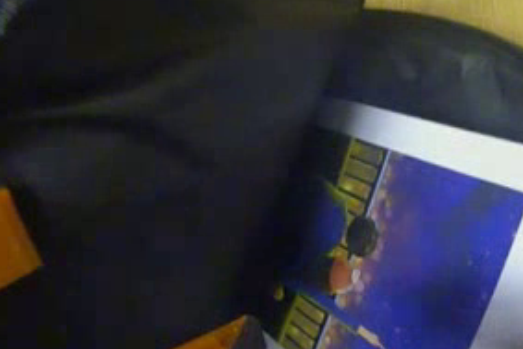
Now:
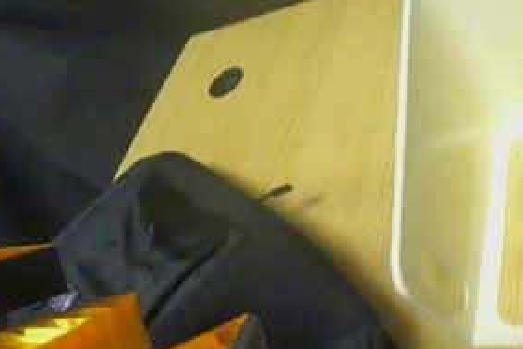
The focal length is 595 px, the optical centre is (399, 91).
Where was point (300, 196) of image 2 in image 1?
out of view
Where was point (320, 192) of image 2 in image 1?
out of view
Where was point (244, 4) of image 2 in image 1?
out of view
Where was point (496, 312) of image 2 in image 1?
out of view
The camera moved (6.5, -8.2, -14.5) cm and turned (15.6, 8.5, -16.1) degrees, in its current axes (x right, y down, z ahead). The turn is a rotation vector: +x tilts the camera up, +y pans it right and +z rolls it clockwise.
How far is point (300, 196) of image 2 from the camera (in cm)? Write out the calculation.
Same point in image 1: out of view, so can't triangulate
Depth by eye: about 54.3 cm
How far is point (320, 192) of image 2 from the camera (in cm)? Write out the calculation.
Same point in image 1: out of view, so can't triangulate
Depth by eye: about 53.4 cm
